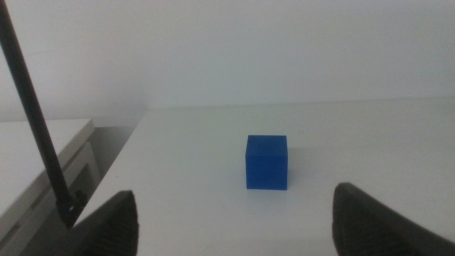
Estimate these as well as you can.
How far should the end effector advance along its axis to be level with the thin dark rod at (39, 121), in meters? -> 0.291m
